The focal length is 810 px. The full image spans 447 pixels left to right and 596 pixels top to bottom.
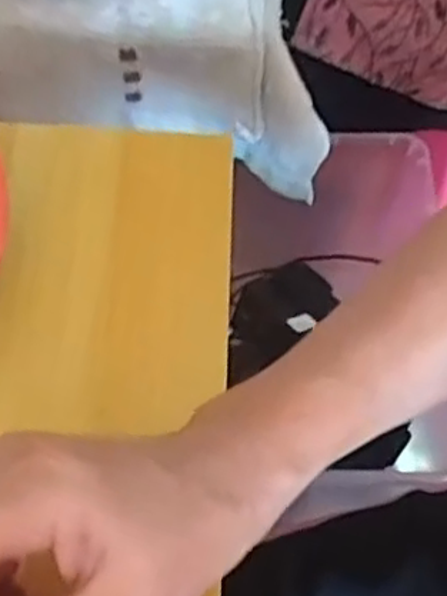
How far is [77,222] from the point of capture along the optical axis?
0.384 metres

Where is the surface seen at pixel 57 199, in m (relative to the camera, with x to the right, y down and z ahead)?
(-0.076, -0.042, 0.388)

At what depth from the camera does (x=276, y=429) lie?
0.274m

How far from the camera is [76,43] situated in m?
0.534

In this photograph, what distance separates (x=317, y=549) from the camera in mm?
420

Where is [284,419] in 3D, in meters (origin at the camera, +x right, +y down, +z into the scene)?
(0.021, 0.042, 0.276)

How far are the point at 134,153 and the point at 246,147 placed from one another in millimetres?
185

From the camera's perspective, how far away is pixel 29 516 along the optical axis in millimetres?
214

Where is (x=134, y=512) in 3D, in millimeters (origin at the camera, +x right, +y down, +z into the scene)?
(-26, 63, 230)

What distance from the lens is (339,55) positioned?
67.5 centimetres

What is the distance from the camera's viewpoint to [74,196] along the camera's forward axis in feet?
1.271

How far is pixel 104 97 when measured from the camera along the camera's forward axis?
55.9cm

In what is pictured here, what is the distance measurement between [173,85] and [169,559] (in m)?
0.377

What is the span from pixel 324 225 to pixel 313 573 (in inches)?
15.68

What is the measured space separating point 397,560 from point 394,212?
36.3 centimetres

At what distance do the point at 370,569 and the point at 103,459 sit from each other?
0.230 m

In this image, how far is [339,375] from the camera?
0.291 m
